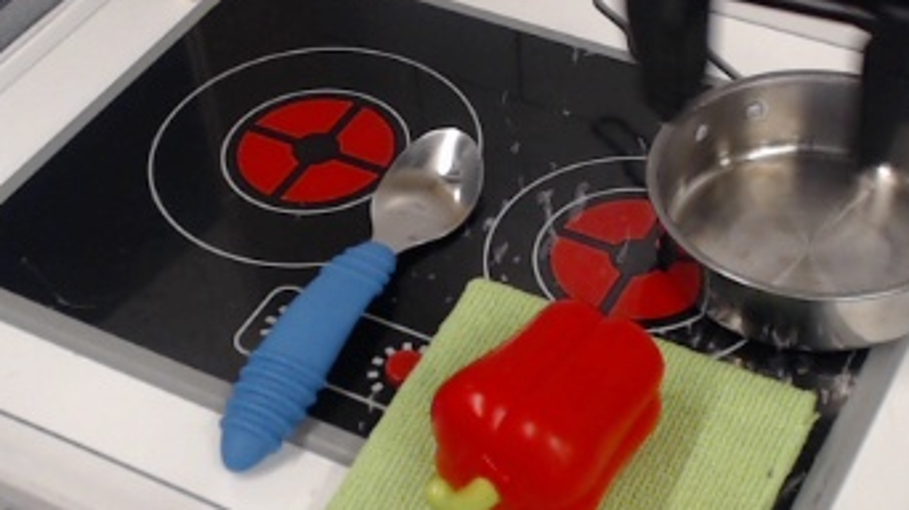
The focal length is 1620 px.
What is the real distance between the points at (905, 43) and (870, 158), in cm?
3.8
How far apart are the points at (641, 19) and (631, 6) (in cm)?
0.4
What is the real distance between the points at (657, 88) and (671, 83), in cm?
0.4
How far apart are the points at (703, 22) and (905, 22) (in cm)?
7.2
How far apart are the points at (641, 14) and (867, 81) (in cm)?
6.1
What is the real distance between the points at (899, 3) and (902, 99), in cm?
2.5
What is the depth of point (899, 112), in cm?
39.5
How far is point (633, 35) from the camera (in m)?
0.420
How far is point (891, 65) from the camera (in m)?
0.387
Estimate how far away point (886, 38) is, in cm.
38.2
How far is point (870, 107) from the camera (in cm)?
39.8
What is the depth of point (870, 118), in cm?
40.1
